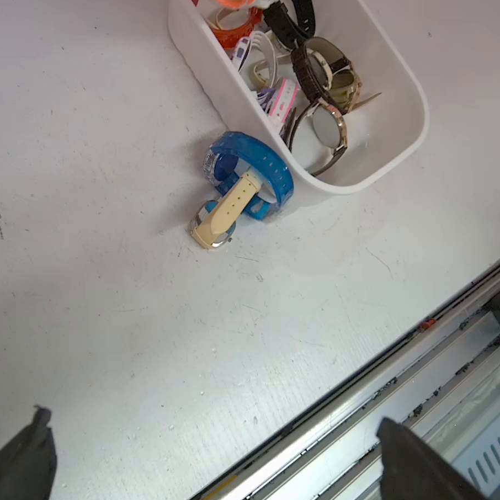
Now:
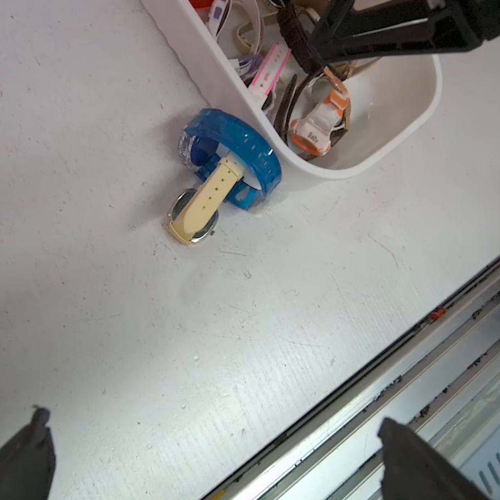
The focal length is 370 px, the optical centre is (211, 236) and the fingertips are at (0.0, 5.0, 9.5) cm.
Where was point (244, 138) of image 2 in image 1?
[262, 156]
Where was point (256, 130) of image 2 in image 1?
[273, 150]
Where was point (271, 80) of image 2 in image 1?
[285, 110]
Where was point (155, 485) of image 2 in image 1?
[175, 463]
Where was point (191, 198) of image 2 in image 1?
[214, 206]
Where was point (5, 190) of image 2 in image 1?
[52, 194]
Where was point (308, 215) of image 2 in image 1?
[313, 229]
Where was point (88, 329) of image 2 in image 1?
[120, 319]
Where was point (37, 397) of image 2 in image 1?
[74, 376]
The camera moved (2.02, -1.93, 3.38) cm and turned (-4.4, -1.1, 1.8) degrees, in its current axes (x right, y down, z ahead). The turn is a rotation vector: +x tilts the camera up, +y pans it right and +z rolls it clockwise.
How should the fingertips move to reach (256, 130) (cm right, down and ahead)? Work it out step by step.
Match in image 1: (273, 150)
Lens distortion: small
With the camera's turn undone = (273, 150) rotated by (4.4, 1.1, -1.8) degrees = (278, 117)
Shift in x = 278 - 256 = 22 px
Pixels from centre = 278 - 211 = 67 px
Depth = (focal length * move right - pixels from centre * move ahead) / shift = (370 * 2.02 - 67 * 3.38) / 22 = (747.4 - 226.46) / 22 = 520.94 / 22 = 23.7 cm
Right of the camera ~ 2.9 cm
Down from the camera ~ -6.4 cm
From the fingertips = (right, down, depth) - fingertips = (2.9, -6.4, 23.7) - (0.0, 5.0, 9.5) = (2.9, -11.4, 14.2) cm
Between the fingers? no
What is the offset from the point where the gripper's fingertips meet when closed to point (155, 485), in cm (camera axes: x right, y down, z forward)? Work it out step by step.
Match in image 1: (175, 463)
Lens distortion: small
With the camera's turn undone = (175, 463) rotated by (4.4, 1.1, -1.8) degrees = (190, 426)
Shift in y = 426 - 485 = -59 px
Pixels from centre = 426 - 236 = 190 px
Depth = (focal length * move down - pixels from centre * move ahead) / shift = (370 * (-1.93) - 190 * 3.38) / (-59) = (-714.1 - 642.2) / (-59) = -1356.3 / (-59) = 23.0 cm
Right of the camera ~ -3.5 cm
Down from the camera ~ 14.4 cm
From the fingertips = (right, down, depth) - fingertips = (-3.5, 14.4, 23.0) - (0.0, 5.0, 9.5) = (-3.5, 9.4, 13.5) cm
Between the fingers? no
